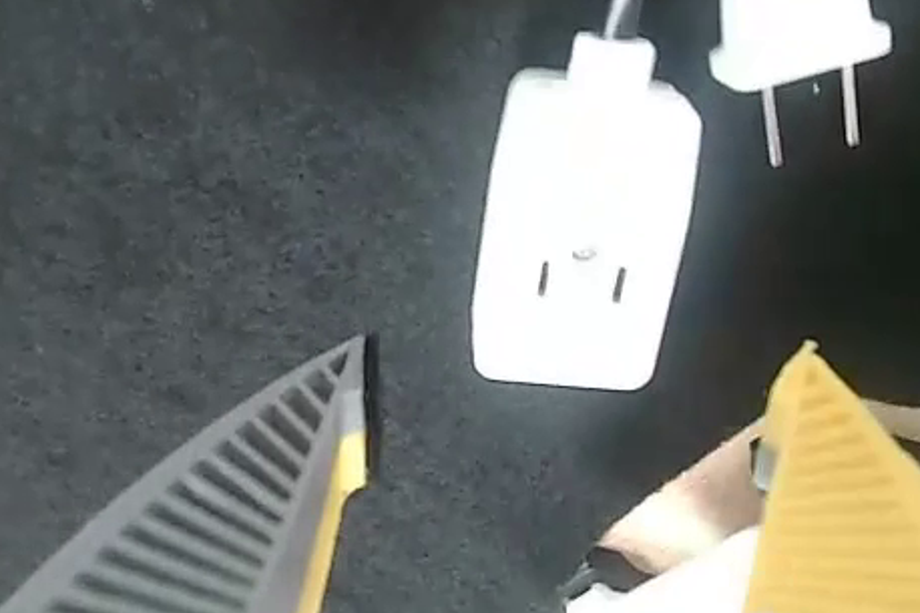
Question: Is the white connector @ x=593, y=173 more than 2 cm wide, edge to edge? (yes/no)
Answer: yes

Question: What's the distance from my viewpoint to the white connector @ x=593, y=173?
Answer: The depth is 14.0 cm.

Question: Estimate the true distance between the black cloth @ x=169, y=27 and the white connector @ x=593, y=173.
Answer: My estimate is 7.1 cm.

